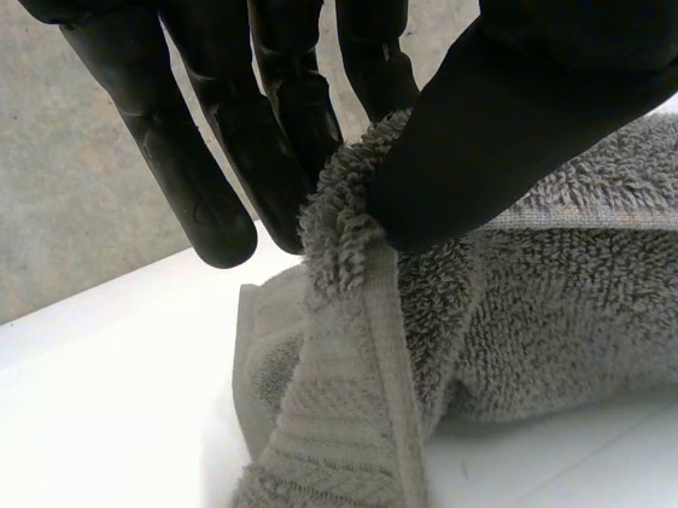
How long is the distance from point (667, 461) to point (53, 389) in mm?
434

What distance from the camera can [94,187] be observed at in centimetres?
60.0

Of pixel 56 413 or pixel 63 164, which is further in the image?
pixel 63 164

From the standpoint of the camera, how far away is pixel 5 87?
1.781 feet

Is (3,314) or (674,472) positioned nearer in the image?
(674,472)

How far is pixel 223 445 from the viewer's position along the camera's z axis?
27.7cm

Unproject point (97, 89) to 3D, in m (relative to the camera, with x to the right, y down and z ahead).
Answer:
(-0.287, -0.195, 0.570)

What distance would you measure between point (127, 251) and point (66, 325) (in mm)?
131

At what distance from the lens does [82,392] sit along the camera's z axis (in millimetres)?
383

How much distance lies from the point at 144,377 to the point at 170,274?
0.727ft

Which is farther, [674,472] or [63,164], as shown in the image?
[63,164]

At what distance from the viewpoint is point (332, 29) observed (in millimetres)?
632

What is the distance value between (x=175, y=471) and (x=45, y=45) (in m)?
0.509

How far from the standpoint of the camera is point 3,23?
526mm

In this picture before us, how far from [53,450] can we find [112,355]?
112mm

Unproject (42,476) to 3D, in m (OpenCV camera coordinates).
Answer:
(-0.189, 0.142, 0.305)

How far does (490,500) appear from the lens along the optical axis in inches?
7.32

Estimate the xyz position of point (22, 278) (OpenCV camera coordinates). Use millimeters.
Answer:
(-398, 30, 604)

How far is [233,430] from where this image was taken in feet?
0.943

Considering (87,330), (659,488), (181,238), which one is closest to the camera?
(659,488)

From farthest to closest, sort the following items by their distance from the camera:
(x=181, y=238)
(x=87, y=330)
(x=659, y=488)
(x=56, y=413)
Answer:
(x=181, y=238), (x=87, y=330), (x=56, y=413), (x=659, y=488)

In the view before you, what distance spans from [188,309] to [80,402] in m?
0.127

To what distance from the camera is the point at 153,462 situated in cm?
28.4
